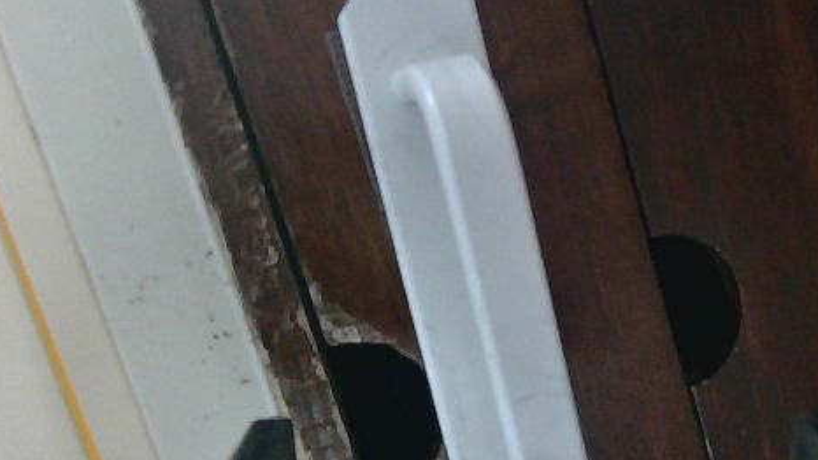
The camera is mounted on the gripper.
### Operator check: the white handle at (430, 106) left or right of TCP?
Left, as far as I can tell.

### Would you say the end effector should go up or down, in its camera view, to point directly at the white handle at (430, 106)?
Nudge it up.

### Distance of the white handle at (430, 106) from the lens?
That's 15.0 centimetres.

